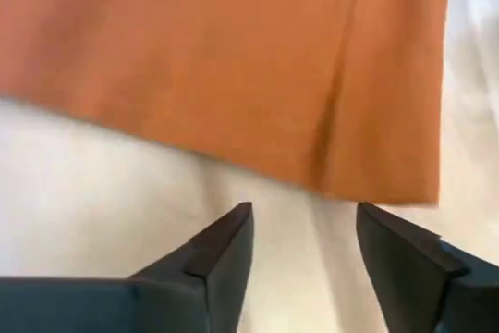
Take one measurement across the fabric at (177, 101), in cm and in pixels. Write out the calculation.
True size ≈ 19.3 cm
Edges: (29, 101), (439, 101)
Apparent size = 439 - 29 = 410 px
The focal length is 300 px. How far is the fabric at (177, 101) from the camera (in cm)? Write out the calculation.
Distance from the camera = focal length × true size / apparent size = 300 × 19.3 / 410 = 14.1 cm
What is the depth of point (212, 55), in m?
0.13
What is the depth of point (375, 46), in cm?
15.7
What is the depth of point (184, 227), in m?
0.12
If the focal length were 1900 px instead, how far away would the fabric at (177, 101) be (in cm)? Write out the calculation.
Distance from the camera = focal length × true size / apparent size = 1900 × 19.3 / 410 = 89.4 cm
